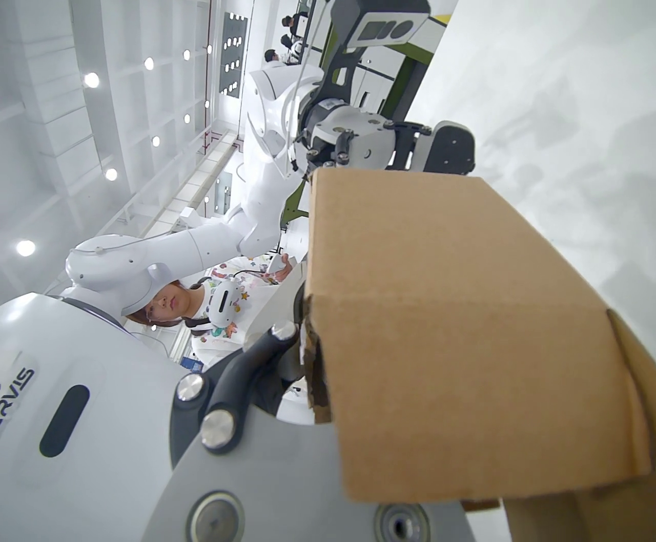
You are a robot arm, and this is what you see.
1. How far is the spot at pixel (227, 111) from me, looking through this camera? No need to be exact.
About 6.2 m.
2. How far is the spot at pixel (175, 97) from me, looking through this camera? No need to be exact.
About 5.1 m.
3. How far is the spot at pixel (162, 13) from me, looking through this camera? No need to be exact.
About 4.1 m.
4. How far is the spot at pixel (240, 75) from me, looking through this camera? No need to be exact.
About 5.8 m.
